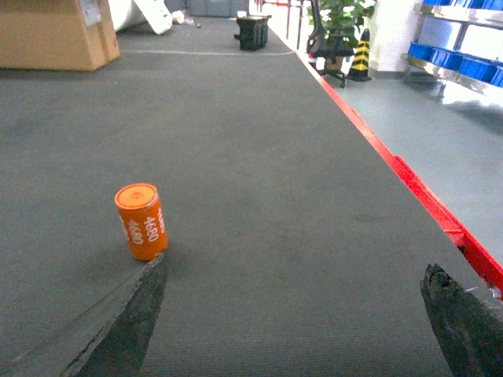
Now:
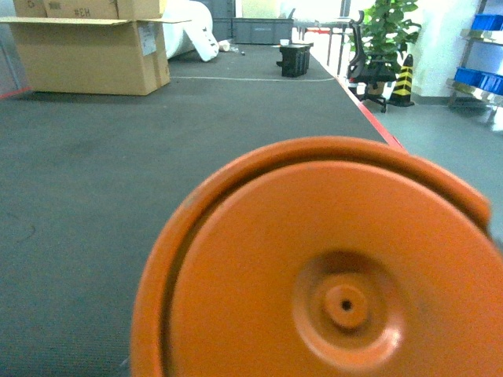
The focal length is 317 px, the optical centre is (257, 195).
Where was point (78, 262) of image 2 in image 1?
[22, 255]
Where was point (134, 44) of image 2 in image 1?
[75, 13]
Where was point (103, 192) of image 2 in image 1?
[49, 177]
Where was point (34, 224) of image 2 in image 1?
out of view
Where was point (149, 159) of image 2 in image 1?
[100, 139]
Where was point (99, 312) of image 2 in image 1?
[50, 308]
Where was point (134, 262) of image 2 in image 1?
[88, 251]
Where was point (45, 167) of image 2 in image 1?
out of view
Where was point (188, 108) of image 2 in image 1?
[141, 84]
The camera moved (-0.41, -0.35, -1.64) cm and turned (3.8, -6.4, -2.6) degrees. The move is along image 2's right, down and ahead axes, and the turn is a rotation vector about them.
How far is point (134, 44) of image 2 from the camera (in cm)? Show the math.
Match in image 1: (75, 13)
Lens distortion: small
Corrected for the turn = (75, 13) rotated by (-3.8, 6.4, 2.6) degrees = (132, 42)
Parallax in x = 132 − 134 = -2 px, too small to triangulate
Estimated depth ≈ 107.7 cm
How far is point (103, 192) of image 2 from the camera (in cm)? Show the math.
Match in image 1: (49, 177)
Lens distortion: small
Corrected for the turn = (49, 177) rotated by (-3.8, 6.4, 2.6) degrees = (97, 190)
Parallax in x = 97 − 103 = -6 px, too small to triangulate
Estimated depth ≈ 56.4 cm
